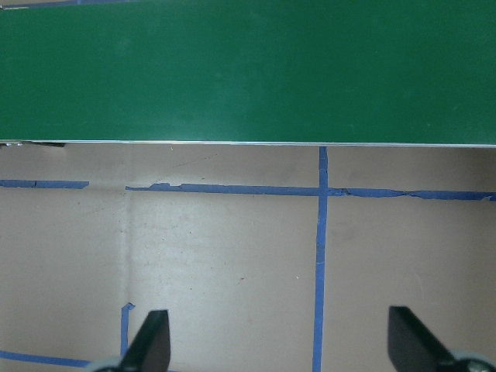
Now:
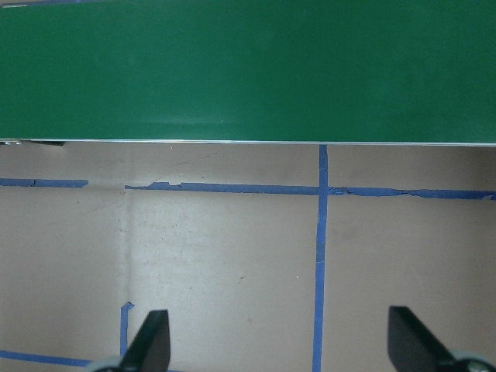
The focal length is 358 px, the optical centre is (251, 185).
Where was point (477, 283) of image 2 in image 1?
[477, 283]
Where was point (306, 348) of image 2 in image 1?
[306, 348]
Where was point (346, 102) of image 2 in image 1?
[346, 104]
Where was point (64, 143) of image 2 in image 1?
[65, 145]
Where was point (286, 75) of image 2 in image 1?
[286, 77]
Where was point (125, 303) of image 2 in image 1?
[126, 304]
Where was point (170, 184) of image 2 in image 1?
[171, 184]
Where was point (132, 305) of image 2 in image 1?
[133, 306]
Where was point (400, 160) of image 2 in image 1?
[399, 161]
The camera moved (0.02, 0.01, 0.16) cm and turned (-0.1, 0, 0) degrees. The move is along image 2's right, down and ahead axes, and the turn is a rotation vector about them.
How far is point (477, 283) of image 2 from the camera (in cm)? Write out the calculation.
In image 1: (477, 283)
Lens distortion: small
With the camera's turn undone = (477, 283) rotated by (0.1, 0, 0) degrees = (477, 282)
Parallax in y = 282 - 283 = -1 px, too small to triangulate
Depth by eye ≈ 40.6 cm
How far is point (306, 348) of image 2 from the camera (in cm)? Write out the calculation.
In image 1: (306, 348)
Lens distortion: small
With the camera's turn undone = (306, 348) rotated by (0.1, 0, 0) degrees = (306, 347)
Parallax in y = 347 - 348 = -1 px, too small to triangulate
Depth by eye ≈ 43.6 cm
